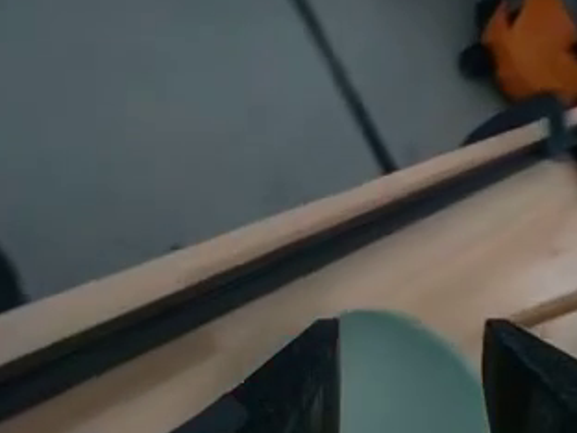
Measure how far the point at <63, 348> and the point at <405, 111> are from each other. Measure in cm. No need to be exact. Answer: 179 centimetres.
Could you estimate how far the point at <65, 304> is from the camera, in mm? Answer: 277 millimetres.
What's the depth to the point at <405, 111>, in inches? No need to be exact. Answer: 77 inches.
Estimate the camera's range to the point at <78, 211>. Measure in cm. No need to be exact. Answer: 122 centimetres.
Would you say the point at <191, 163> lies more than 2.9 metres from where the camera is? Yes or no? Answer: No.
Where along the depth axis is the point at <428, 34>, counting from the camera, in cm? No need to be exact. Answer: 221 centimetres.
